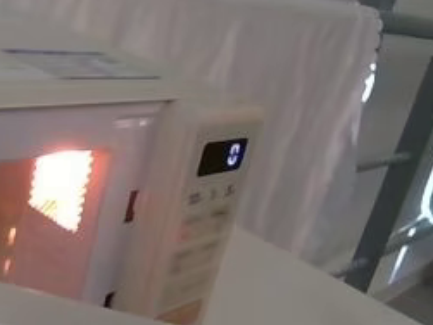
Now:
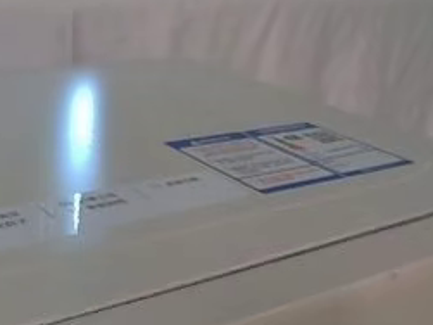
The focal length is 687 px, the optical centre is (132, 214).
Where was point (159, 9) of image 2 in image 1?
out of view
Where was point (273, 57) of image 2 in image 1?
[82, 21]
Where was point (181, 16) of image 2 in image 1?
out of view
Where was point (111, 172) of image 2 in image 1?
out of view
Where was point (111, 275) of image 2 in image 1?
out of view
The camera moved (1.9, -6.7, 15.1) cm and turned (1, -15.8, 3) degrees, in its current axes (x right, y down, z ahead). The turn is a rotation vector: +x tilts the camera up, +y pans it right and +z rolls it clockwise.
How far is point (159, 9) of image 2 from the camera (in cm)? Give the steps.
Match in image 1: out of view, so can't triangulate
Depth ≈ 54.5 cm
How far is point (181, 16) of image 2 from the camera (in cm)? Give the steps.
Match in image 1: out of view, so can't triangulate
Depth ≈ 55.8 cm
